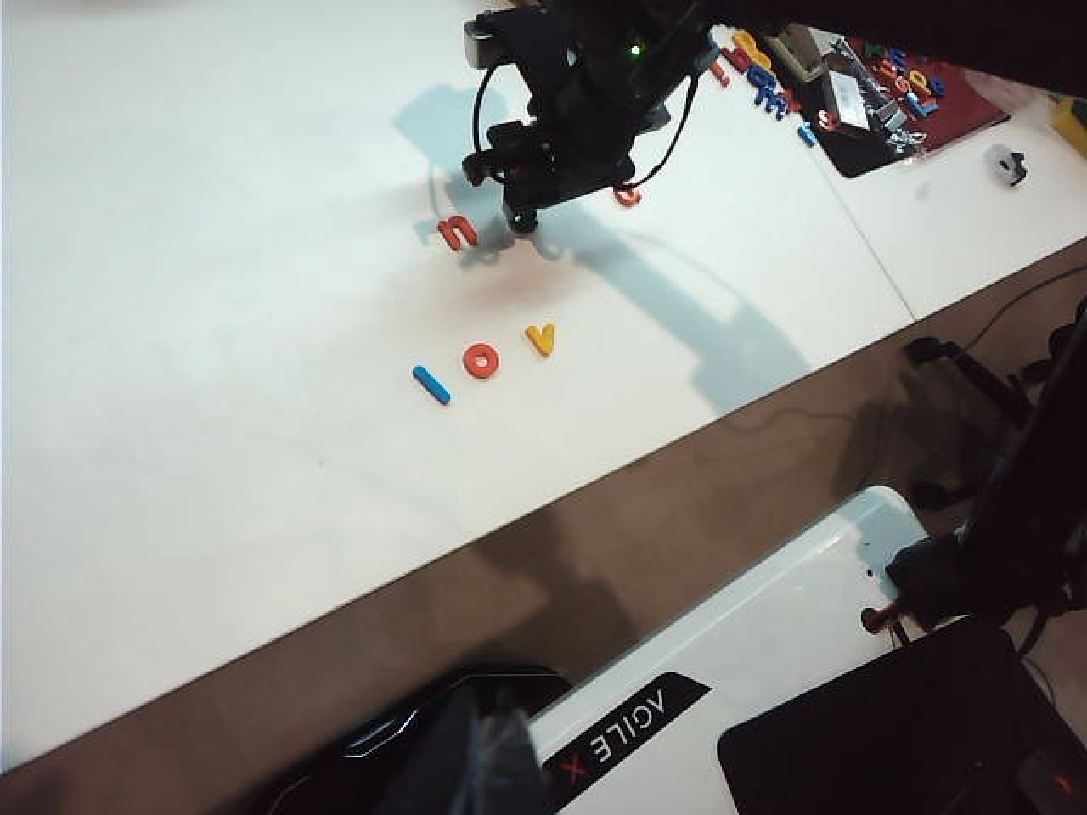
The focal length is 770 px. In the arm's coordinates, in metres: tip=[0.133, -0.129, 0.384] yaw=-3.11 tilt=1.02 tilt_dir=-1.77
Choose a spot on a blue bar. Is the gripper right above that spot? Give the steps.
Blue bar: pixel (435, 389)
Where the gripper would land: (289, 779)
Gap right in the image ≈ 0.051 m
Gap up in the image ≈ 0.235 m
Image right, in the arm's axes = (cos(yaw), sin(yaw)) = (cos(-3.11), sin(-3.11)) = (-1.000, -0.032)
Image up, in the arm's axes = (-sin(yaw), cos(yaw)) = (0.032, -1.000)
Move = gap right · image right + gap up · image up = 0.051 · (-1.000, -0.032) + 0.235 · (0.032, -1.000) = (-0.043, -0.237) m
New position = tip + move = (0.133, -0.129) + (-0.043, -0.237) = (0.090, -0.366) m
Distance to move = √((-0.043)² + (-0.237)²) = 0.241 m
Lined up (within 0.02 m)? 0.241 ≥ 0.02, so no
